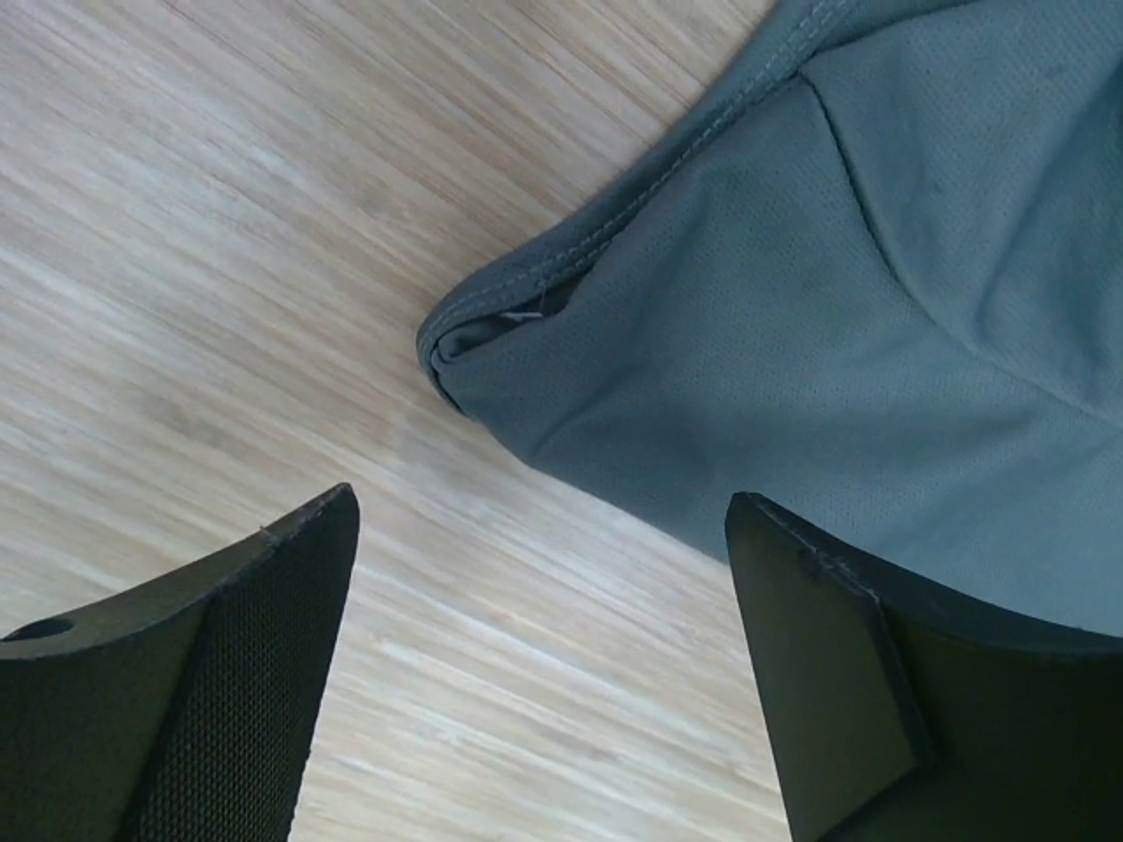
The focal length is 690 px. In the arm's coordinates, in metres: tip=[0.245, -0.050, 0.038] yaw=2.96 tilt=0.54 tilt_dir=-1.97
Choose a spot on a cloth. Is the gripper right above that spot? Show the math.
Cloth: at (839, 306)
Going straight down, the gripper lands at: (539, 478)
Offset right in the image ≈ 0.075 m
Offset up in the image ≈ 0.038 m
Image right, in the arm's axes = (cos(yaw), sin(yaw)) = (cos(2.96), sin(2.96)) = (-0.984, 0.181)
Image up, in the arm's axes = (-sin(yaw), cos(yaw)) = (-0.181, -0.984)
Move = offset right × image right + offset up × image up = 0.075 × (-0.984, 0.181) + 0.038 × (-0.181, -0.984) = (-0.081, -0.024) m
Goal = tip + move = (0.245, -0.050) + (-0.081, -0.024) = (0.164, -0.074) m
Length of the move = √((-0.081)² + (-0.024)²) = 0.084 m
Lined up (within 0.02 m)? 0.084 ≥ 0.02, so no
